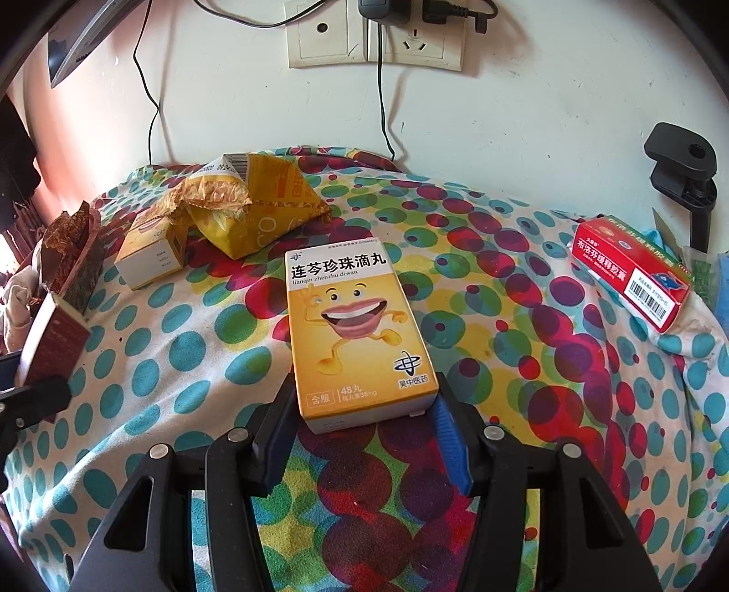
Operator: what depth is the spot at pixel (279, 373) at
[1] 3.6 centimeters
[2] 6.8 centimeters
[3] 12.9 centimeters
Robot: 3
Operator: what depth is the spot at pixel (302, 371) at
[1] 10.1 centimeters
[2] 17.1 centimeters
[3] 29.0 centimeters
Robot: 1
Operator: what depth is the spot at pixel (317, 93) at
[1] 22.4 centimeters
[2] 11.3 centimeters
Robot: 1
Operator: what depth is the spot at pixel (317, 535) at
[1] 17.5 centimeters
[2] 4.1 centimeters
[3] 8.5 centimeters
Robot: 3
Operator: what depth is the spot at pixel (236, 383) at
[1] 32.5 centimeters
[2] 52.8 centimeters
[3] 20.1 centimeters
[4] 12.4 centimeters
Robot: 4
